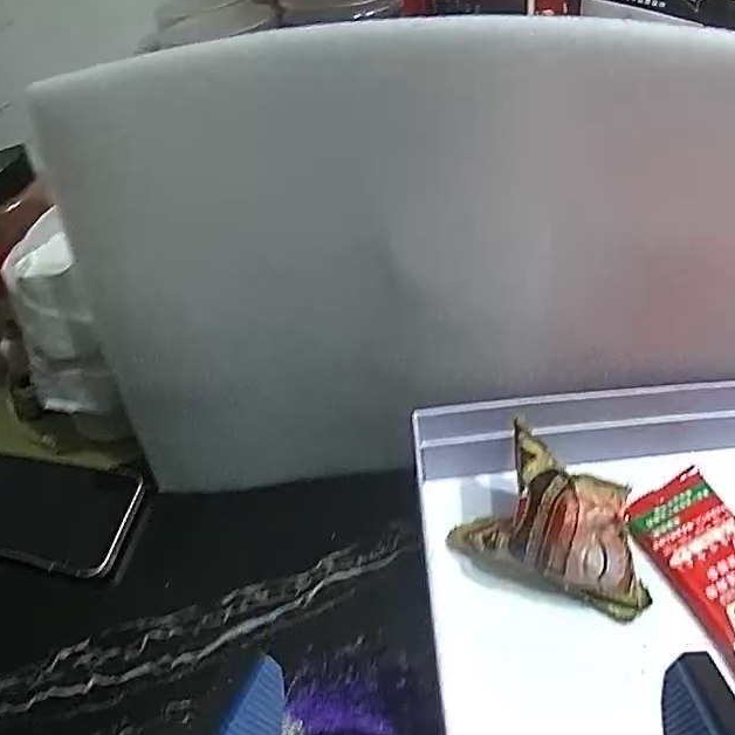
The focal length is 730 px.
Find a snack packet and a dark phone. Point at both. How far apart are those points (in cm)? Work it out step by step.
Snack packet: pixel (563, 534), depth ≈ 36.8 cm
Dark phone: pixel (62, 517), depth ≈ 42.0 cm
Difference across the image ≈ 31.5 cm
Depth difference = 42.0 - 36.8 = 5.2 cm
Total distance = sqrt(difference across the image^2 + depth difference^2) = sqrt(31.5^2 + 5.2^2) = 31.9 cm
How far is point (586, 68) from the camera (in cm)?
26.1
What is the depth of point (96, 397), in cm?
41.2
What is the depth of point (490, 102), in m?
0.273
